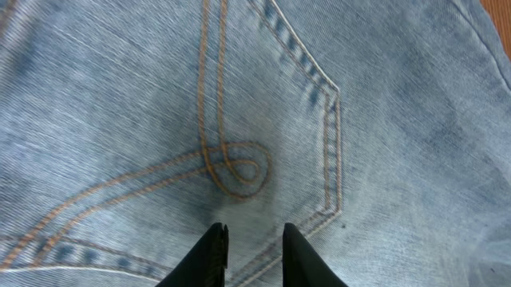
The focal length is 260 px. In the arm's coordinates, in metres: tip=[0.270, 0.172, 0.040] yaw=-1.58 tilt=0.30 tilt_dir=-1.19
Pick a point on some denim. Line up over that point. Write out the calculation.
Denim: at (130, 139)
Spot straight below the gripper: (242, 207)
Gap right in the image ~ -0.040 m
Gap up in the image ~ 0.035 m
Image right, in the arm's axes = (cos(yaw), sin(yaw)) = (cos(-1.58), sin(-1.58)) = (-0.009, -1.000)
Image up, in the arm's axes = (-sin(yaw), cos(yaw)) = (1.000, -0.009)
Move = gap right * image right + gap up * image up = -0.040 * (-0.009, -1.000) + 0.035 * (1.000, -0.009) = (0.035, 0.040) m
Goal = tip + move = (0.270, 0.172) + (0.035, 0.040) = (0.305, 0.212) m
Length of the move = sqrt(0.035**2 + 0.040**2) = 0.053 m
Lined up before the move (within 0.02 m)? 0.053 >= 0.02, so no
